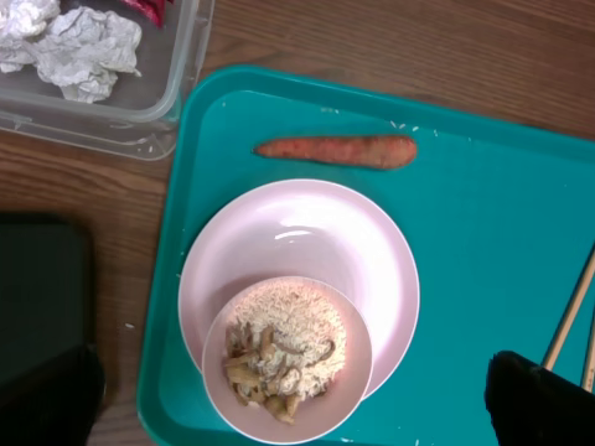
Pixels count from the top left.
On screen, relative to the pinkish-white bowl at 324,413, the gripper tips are higher.
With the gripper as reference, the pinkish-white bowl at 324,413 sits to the right.
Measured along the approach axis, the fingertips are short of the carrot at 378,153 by 0.226 meters.
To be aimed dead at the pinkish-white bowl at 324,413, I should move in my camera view down.
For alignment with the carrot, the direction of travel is right.
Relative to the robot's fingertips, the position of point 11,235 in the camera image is higher.
